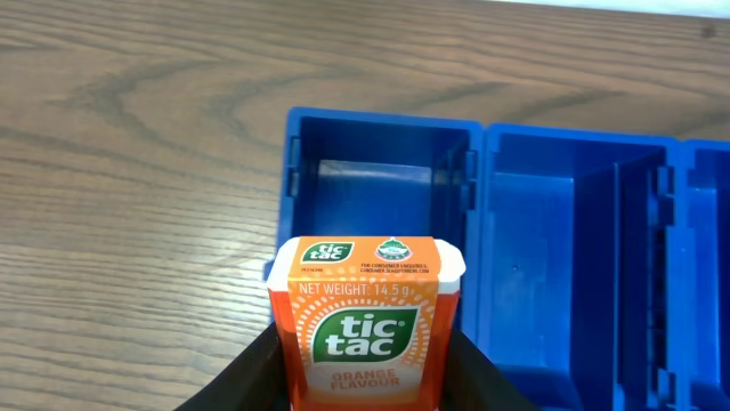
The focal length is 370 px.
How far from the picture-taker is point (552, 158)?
21.9cm

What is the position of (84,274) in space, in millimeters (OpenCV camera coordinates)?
(-191, 48, 258)

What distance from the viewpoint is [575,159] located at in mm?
218

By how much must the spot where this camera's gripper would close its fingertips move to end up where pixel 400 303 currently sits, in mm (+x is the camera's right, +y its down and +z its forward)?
(8, -18, -27)

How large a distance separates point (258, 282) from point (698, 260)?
30.7 centimetres

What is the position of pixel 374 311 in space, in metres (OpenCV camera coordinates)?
(0.003, 0.020, 0.070)

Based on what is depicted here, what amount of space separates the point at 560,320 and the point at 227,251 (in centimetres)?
23.6

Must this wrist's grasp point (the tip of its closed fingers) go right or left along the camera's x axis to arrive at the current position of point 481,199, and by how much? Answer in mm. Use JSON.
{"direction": "right", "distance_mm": 61}

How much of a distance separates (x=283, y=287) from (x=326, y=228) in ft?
0.616

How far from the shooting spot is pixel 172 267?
0.259 meters

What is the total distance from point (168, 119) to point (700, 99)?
39.7 centimetres

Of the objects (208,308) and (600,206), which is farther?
(208,308)

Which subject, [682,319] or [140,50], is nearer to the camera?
[682,319]

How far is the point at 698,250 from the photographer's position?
256 millimetres

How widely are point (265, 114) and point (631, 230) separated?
0.244 meters

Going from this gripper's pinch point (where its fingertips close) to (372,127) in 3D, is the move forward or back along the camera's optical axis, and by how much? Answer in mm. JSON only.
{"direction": "forward", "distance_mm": 96}

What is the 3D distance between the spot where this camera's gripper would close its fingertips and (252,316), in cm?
18.0

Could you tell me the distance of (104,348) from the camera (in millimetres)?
253

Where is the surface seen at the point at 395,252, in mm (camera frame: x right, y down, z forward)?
(8, 9, 74)

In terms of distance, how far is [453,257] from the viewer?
0.074m

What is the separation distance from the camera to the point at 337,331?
0.236ft

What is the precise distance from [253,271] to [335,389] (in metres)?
0.192

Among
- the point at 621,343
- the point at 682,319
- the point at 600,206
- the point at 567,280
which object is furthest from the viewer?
the point at 567,280

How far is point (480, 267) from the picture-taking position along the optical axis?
0.178 meters

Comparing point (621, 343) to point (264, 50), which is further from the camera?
point (264, 50)

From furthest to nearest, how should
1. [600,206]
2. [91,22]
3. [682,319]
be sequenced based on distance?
[91,22]
[600,206]
[682,319]

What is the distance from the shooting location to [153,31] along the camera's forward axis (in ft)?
0.906
